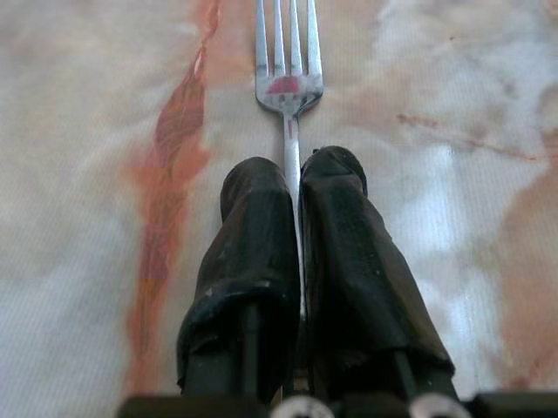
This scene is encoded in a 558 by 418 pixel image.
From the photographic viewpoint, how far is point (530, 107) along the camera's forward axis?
4.68 inches

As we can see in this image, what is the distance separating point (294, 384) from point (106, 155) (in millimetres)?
92

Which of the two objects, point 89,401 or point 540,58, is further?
point 540,58

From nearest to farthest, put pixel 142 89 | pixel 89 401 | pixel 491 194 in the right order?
pixel 89 401, pixel 491 194, pixel 142 89

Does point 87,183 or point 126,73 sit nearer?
point 87,183

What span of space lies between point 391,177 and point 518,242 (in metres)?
0.04

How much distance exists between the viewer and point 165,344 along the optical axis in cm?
8.7

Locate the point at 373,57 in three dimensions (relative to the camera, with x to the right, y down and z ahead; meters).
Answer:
(0.037, -0.057, 0.135)

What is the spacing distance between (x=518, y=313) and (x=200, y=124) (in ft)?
0.36

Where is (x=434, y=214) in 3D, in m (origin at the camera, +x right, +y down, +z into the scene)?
(0.047, 0.003, 0.104)

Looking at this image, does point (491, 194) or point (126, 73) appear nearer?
point (491, 194)

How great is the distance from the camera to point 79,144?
0.12m

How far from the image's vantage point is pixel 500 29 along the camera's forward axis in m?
0.14

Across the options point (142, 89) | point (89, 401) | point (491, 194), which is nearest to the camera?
point (89, 401)

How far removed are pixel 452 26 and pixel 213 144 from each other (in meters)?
0.11

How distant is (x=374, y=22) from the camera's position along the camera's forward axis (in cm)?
14.2

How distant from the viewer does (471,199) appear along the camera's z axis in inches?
4.15

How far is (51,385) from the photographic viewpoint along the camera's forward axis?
0.08 metres

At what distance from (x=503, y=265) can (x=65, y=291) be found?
0.383 ft

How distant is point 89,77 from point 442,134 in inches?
5.25

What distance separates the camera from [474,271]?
0.09 metres

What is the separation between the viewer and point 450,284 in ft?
0.30

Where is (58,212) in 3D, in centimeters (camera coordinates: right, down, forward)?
(-6.6, 0.2, 10.6)
